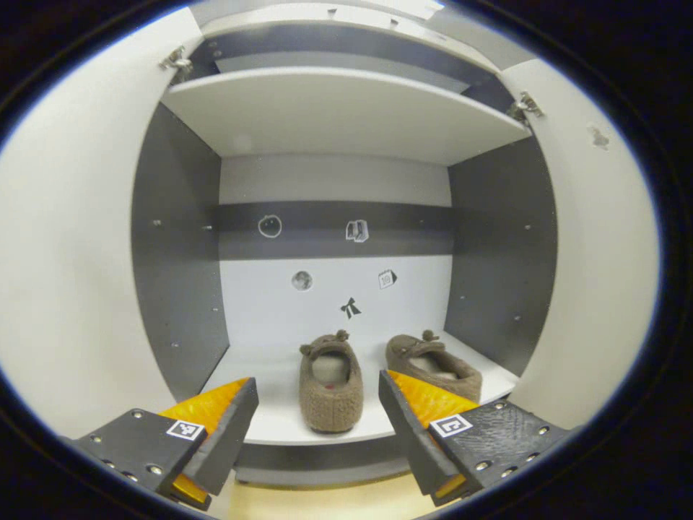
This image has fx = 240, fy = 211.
Operator: Tell me how far into the scene point (379, 136) sits, measured from the camera. (in cm) Round it.
Robot: Depth: 34 centimeters.
Operator: What's the distance to point (253, 257) from the camera position? (in cm) Round it.
Robot: It's roughly 41 centimeters from the lens.
Operator: distance from camera to point (296, 258)? (in cm) Round it.
Robot: Roughly 43 centimeters from the viewpoint.
Operator: the depth at point (354, 233)? (in cm) Round it.
Robot: Estimated at 44 centimeters.
Operator: How far from the camera would you say point (330, 179) is? (in cm) Round it.
Robot: That's 43 centimeters.
Operator: Guess how far point (468, 289) is from the lens. (in cm) Round it.
Robot: It's 43 centimeters away.
Operator: How far would I have to move to get from point (468, 289) to point (296, 258) in a straight line? (in cm) Round it.
Robot: I'd say 36 centimeters.
